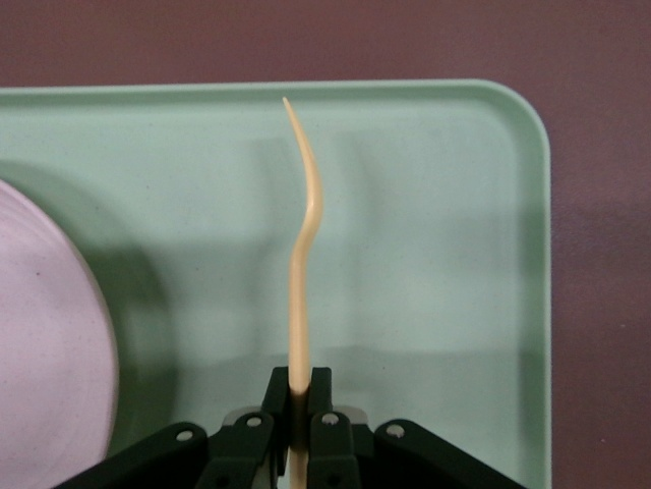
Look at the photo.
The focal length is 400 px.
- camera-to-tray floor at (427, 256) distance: 18.4 centimetres
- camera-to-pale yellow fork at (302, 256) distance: 16.8 centimetres
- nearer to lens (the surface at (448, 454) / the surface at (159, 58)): The surface at (448, 454)
